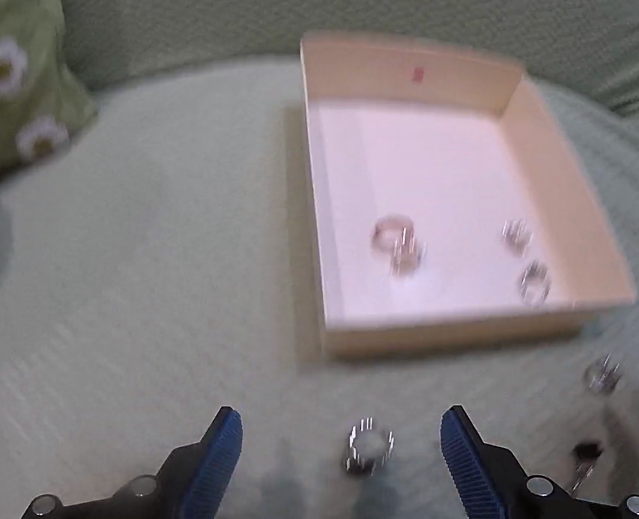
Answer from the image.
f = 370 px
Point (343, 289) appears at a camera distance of 18cm.
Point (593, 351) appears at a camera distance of 17cm.
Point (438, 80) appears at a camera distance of 23cm.
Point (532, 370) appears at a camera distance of 17cm.
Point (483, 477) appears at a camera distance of 7cm.
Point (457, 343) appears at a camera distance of 17cm.
